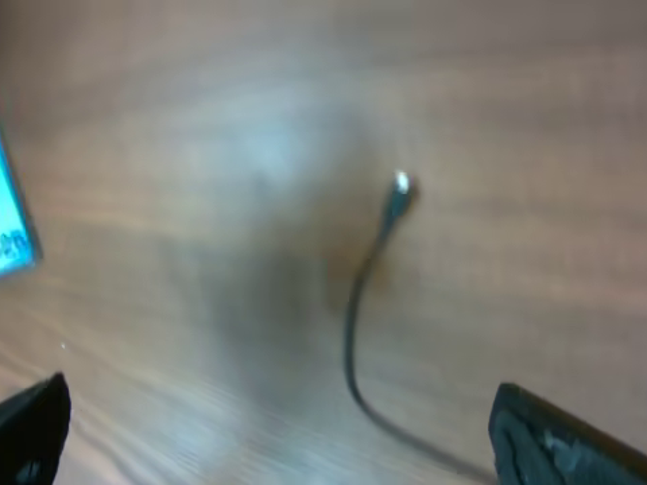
In this image, which is closer: the surface at column 0, row 259 or the surface at column 561, row 395?

The surface at column 0, row 259

how far apart the surface at column 561, row 395 and the surface at column 0, row 82

797 millimeters

Find which of the surface at column 287, row 431 and the surface at column 636, row 92 lies farther from the camera.

The surface at column 287, row 431

Would the surface at column 643, row 287 be farther from the viewpoint than the surface at column 0, row 82? Answer yes or no.

No

Can you measure the surface at column 636, row 92 to the surface at column 643, row 287?

111 millimeters

How far is it from the surface at column 620, row 22 over to the surface at column 287, row 431?

354 millimeters

So is the surface at column 620, row 22 further from the camera than 600 millimeters, would you say? Answer yes or no.

No

